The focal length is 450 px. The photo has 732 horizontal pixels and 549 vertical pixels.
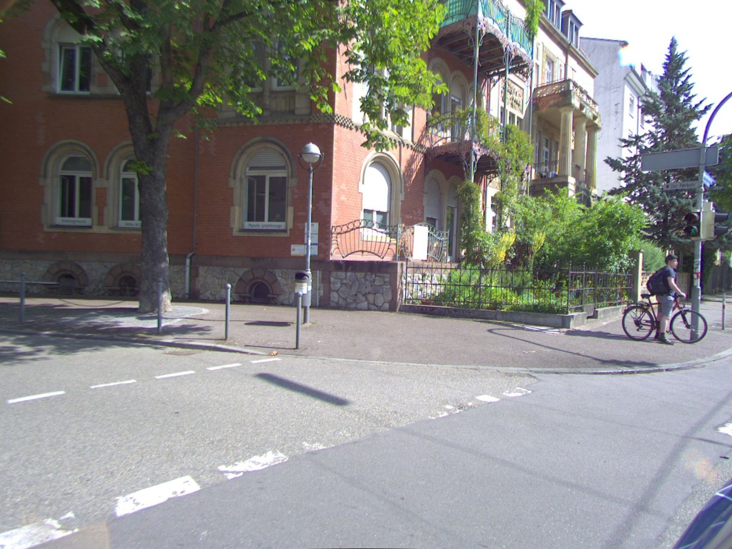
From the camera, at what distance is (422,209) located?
15948 millimetres

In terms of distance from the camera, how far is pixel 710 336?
1062cm

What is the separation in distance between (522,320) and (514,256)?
7.89 m

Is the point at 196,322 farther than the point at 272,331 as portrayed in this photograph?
Yes

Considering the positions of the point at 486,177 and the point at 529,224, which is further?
the point at 486,177

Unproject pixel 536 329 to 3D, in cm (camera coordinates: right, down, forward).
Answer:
(382, 118, 1021)

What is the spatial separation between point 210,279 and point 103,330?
5047 millimetres

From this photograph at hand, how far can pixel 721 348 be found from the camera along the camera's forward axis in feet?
30.0

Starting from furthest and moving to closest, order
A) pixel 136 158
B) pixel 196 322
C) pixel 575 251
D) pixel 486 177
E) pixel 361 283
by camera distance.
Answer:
pixel 486 177 > pixel 575 251 > pixel 361 283 > pixel 136 158 > pixel 196 322

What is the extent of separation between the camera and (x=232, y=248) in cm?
1353

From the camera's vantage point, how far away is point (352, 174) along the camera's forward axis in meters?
13.3

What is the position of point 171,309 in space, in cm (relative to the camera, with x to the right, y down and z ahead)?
(-457, 80, 1068)

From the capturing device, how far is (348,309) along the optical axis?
12.3m

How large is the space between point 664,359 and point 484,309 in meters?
4.20

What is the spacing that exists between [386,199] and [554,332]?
7065 mm

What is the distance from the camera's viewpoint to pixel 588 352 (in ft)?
26.8

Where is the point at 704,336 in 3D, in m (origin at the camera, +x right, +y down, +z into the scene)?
(7.28, 1.27, 9.79)

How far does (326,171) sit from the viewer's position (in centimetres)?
1283

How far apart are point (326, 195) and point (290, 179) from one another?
1.16 meters

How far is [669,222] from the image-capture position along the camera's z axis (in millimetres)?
22431

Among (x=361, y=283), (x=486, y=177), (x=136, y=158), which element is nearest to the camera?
(x=136, y=158)

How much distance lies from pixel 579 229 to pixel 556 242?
1023 mm

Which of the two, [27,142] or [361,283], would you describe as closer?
[361,283]
